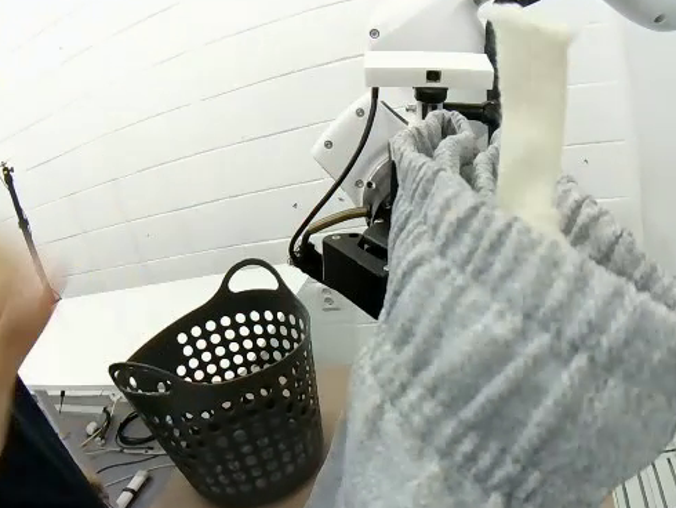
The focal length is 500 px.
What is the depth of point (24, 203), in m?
1.971
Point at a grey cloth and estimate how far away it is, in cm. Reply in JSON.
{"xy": [531, 369], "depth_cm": 6.4}
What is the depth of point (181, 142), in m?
1.663
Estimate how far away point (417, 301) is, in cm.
7.6
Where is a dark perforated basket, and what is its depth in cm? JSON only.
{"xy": [221, 387], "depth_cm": 48.2}
